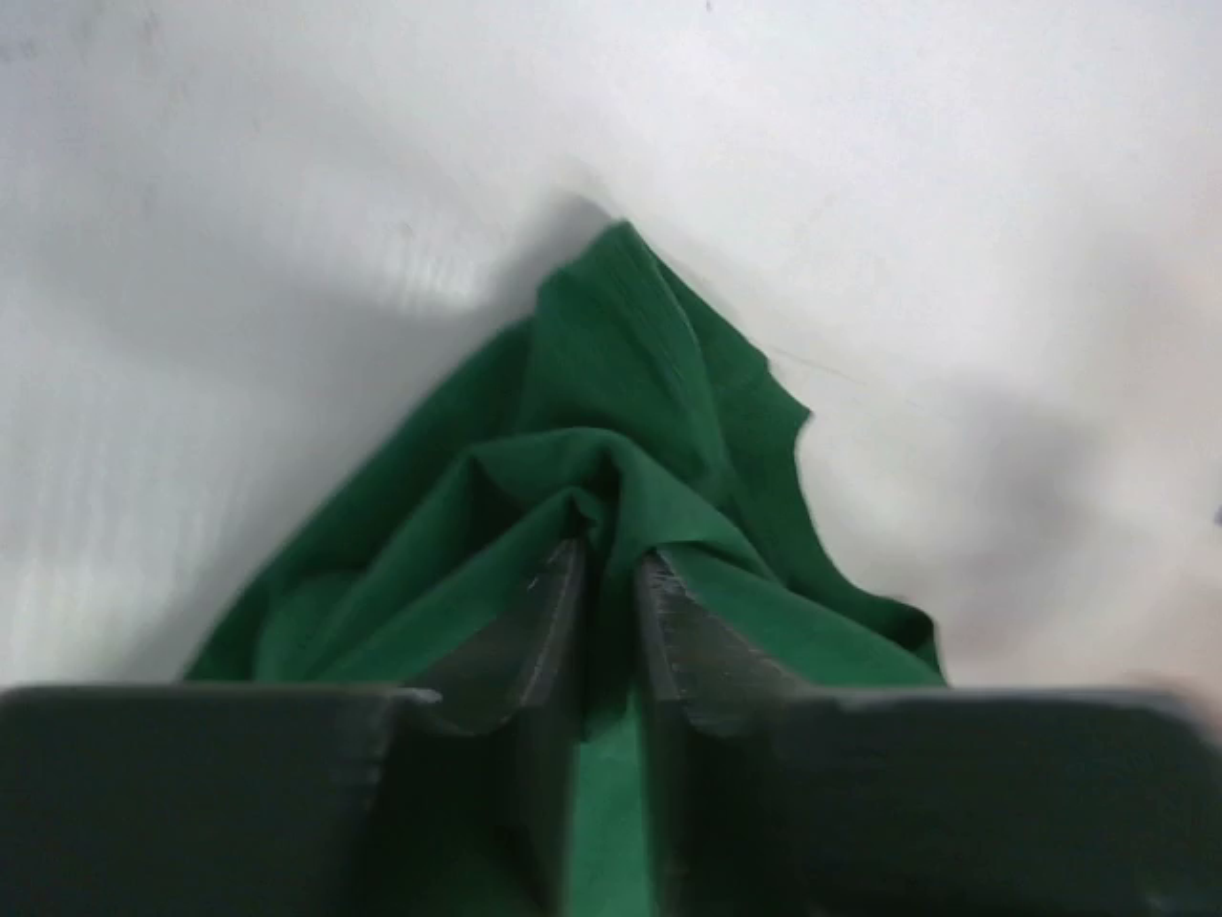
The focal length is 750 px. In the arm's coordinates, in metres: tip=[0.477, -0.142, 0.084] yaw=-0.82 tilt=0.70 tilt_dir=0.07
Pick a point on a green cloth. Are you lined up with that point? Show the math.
Green cloth: pixel (617, 419)
Going straight down, the gripper lands at: (607, 556)
Gap right in the image ≈ 0.018 m
Gap up in the image ≈ 0.019 m
Image right, in the arm's axes = (cos(yaw), sin(yaw)) = (cos(-0.82), sin(-0.82)) = (0.682, -0.731)
Image up, in the arm's axes = (-sin(yaw), cos(yaw)) = (0.731, 0.682)
Move = gap right * image right + gap up * image up = 0.018 * (0.682, -0.731) + 0.019 * (0.731, 0.682) = (0.026, 0.000) m
Target = tip + move = (0.477, -0.142) + (0.026, 0.000) = (0.503, -0.142) m
Distance to move = sqrt(0.026^2 + 0.000^2) = 0.026 m
Lined up (within 0.02 m)? 0.026 >= 0.02, so no
